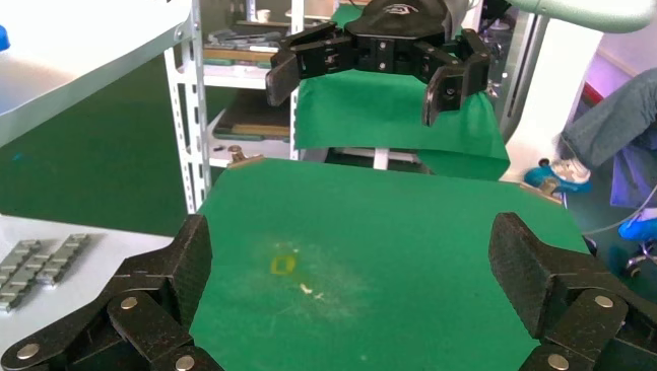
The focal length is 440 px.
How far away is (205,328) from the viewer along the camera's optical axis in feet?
1.598

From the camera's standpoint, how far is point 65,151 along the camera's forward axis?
236.2 centimetres

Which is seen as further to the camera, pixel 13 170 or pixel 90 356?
pixel 13 170

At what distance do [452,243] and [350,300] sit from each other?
20.1 cm

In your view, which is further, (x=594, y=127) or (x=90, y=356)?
(x=594, y=127)

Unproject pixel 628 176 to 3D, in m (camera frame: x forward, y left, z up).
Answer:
(2.084, -1.398, 0.040)

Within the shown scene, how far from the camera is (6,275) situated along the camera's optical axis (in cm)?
66.6

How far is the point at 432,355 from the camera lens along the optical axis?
47.9cm

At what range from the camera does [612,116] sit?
1773 mm

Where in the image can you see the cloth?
(342, 284)

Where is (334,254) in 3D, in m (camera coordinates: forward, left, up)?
(0.615, -0.008, -0.097)

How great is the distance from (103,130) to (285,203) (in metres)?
2.311

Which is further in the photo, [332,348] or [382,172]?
[382,172]

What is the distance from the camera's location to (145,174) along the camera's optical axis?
2218mm

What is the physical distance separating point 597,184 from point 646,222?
0.442 meters

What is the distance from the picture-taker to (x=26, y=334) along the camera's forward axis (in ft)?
1.956

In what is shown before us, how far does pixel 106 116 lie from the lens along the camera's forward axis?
2775 mm

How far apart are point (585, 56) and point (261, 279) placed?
182.9 centimetres
